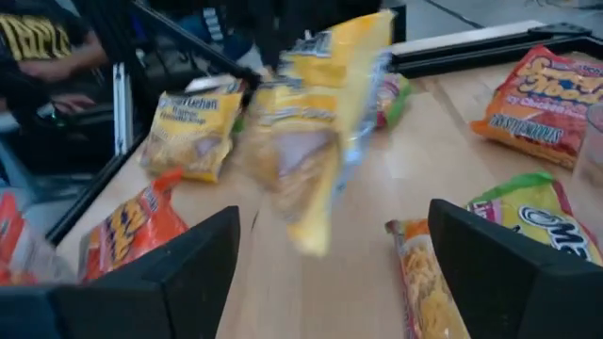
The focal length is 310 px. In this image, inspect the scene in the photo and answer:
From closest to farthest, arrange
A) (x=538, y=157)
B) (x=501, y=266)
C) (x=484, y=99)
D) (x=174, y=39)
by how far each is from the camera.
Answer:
1. (x=501, y=266)
2. (x=538, y=157)
3. (x=484, y=99)
4. (x=174, y=39)

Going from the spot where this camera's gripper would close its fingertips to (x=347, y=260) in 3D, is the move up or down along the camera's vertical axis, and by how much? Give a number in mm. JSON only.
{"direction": "down", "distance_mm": 56}

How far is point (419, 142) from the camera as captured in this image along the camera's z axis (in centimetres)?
35.5

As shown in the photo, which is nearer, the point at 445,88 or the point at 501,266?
the point at 501,266

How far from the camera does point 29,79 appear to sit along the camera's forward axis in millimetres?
539

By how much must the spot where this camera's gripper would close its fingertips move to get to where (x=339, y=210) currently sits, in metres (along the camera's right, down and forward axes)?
(0.027, 0.022, 0.184)

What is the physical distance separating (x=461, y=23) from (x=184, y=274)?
3758mm

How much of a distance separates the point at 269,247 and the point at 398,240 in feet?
0.370

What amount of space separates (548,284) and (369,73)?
111mm

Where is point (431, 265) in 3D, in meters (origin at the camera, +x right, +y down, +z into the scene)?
(0.081, 0.060, 0.188)

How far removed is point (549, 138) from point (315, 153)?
267 mm

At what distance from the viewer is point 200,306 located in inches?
2.80

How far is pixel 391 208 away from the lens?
0.283 meters

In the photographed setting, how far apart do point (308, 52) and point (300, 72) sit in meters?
0.012

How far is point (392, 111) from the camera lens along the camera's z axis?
0.386 metres

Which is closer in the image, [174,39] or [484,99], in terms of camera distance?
[484,99]

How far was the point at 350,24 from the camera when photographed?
14.9 centimetres

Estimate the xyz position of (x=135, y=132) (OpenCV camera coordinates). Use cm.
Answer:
(-28.0, -6.2, 51.4)

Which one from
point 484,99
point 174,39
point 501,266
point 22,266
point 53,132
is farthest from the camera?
point 53,132

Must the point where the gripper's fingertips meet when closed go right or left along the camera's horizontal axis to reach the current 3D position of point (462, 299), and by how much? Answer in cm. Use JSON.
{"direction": "right", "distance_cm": 3.6}

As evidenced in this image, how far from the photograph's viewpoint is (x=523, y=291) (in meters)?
0.066

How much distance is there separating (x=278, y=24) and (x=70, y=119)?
0.590 meters

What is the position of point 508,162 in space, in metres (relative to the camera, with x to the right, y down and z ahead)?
(0.206, -0.006, 0.300)

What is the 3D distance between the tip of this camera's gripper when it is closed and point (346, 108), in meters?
0.053

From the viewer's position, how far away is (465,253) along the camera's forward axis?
84mm

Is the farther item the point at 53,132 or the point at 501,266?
the point at 53,132

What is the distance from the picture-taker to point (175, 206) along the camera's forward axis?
346mm
